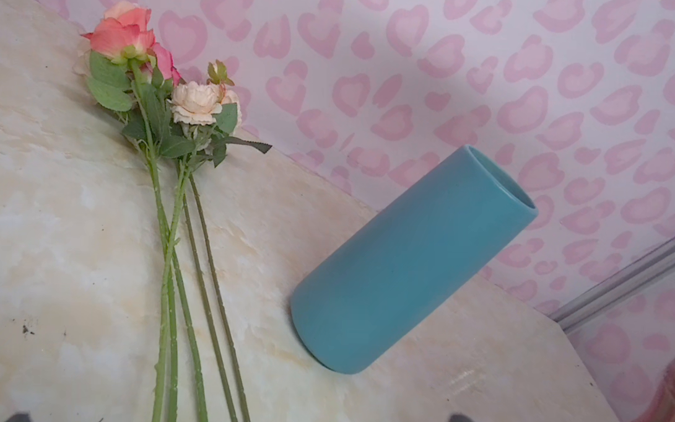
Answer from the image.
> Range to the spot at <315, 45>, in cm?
61.6 centimetres
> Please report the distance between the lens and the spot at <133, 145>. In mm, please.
422 millimetres
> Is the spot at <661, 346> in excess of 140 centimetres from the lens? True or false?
false
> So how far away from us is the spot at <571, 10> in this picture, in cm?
65.6 centimetres
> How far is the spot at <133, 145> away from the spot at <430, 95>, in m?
0.459 metres
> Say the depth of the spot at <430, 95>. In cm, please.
69.0 centimetres
